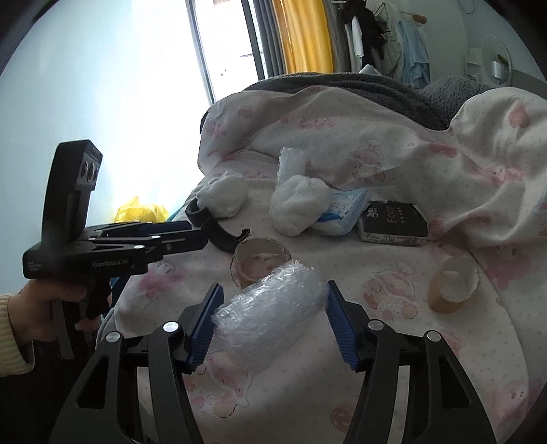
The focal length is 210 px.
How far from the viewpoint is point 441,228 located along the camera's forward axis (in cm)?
17.5

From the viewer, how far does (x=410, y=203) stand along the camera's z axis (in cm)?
20.7

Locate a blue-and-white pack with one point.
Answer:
(344, 210)

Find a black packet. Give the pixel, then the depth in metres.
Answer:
[393, 224], 0.184 metres

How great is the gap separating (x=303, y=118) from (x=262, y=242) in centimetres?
25.7

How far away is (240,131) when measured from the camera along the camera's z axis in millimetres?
396

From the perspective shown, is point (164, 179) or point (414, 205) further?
point (164, 179)

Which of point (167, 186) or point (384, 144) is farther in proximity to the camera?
point (167, 186)

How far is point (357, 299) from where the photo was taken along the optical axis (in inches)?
5.72

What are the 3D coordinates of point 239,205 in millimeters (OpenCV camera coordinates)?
(-41, -30, 253)

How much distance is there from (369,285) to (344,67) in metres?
1.91

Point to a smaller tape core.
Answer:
[453,285]

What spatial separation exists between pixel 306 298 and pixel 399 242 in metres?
0.13

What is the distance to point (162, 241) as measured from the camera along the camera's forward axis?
0.501 feet

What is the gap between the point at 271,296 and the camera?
4.16 inches

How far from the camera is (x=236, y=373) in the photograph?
11.5cm

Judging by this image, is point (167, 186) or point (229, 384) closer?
point (229, 384)

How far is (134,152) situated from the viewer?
110.7 centimetres

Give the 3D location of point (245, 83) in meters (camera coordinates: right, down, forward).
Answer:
(-0.377, -2.020, 2.359)

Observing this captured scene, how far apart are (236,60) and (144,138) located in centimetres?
185.6
